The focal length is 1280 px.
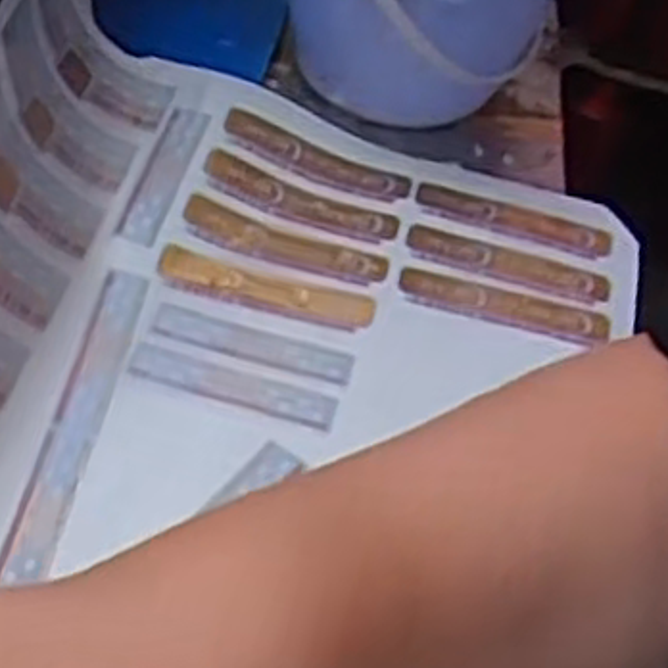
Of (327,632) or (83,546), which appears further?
(83,546)

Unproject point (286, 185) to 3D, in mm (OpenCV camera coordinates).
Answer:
(-22, -68, 589)

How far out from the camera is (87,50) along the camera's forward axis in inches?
23.02

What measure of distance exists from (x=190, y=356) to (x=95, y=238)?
0.072 m

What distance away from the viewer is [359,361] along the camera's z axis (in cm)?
53.1

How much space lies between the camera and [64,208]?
53.8 centimetres

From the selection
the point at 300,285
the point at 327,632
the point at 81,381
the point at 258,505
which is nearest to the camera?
the point at 327,632

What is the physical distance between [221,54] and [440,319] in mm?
199

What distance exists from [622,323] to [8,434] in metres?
0.274

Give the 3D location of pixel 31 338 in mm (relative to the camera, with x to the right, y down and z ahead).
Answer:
(-118, 2, 495)

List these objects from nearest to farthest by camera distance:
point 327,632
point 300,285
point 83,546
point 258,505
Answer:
point 327,632, point 258,505, point 83,546, point 300,285

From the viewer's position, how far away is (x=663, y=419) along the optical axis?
330mm

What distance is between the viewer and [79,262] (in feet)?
1.737

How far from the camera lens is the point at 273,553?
10.31 inches

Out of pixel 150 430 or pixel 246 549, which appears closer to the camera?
pixel 246 549

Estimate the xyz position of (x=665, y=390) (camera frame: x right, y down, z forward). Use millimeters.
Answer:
(85, 15, 337)

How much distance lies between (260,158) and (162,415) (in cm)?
15.6

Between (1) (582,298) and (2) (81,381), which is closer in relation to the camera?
(2) (81,381)

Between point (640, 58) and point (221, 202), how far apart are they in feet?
2.823

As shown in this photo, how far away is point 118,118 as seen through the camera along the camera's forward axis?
580mm

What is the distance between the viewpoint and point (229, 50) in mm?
655

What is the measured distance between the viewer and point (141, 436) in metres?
0.478

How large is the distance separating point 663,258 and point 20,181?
3.483 ft
